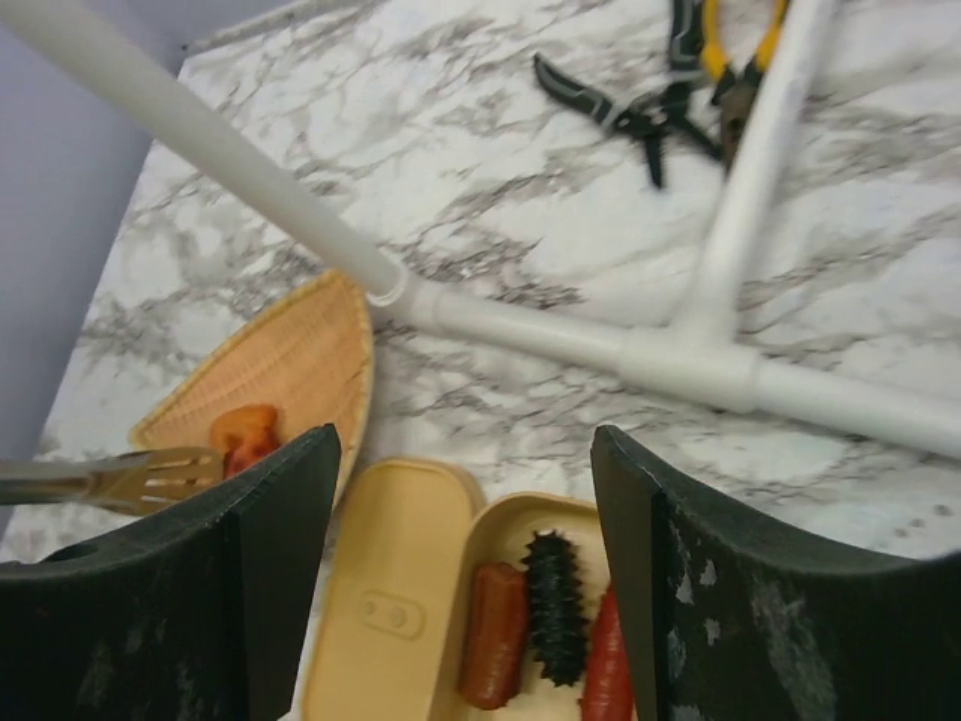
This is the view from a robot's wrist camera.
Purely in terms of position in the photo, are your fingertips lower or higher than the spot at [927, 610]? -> Higher.
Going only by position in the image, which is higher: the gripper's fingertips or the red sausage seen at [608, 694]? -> The gripper's fingertips.
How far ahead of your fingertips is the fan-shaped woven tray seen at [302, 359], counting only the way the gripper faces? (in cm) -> 21.0 centimetres.
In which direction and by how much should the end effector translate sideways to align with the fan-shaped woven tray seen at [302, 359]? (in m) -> Left 0.131 metres.
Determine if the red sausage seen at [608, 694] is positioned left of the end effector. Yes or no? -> No.
